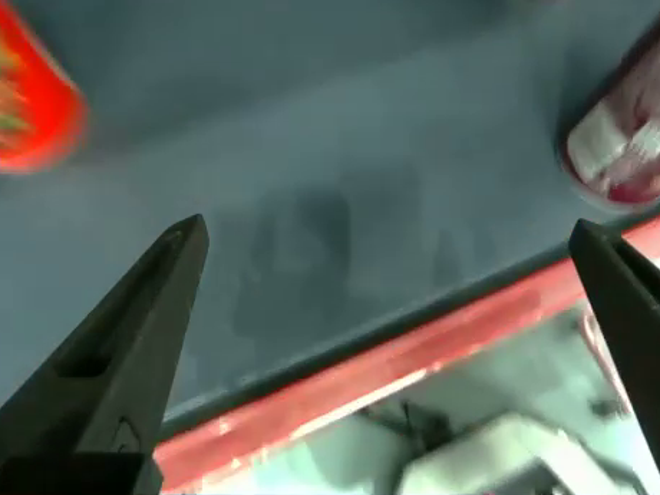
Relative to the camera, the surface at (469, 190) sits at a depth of 9.4 inches.
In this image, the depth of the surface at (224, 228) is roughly 9.1 inches.
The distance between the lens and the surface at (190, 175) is 9.5 inches.
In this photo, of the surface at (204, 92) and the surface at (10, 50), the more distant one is the surface at (204, 92).
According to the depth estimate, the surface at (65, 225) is 9.2 inches from the camera.
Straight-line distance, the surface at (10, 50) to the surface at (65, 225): 3.1 inches.
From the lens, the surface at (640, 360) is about 3.6 inches away.
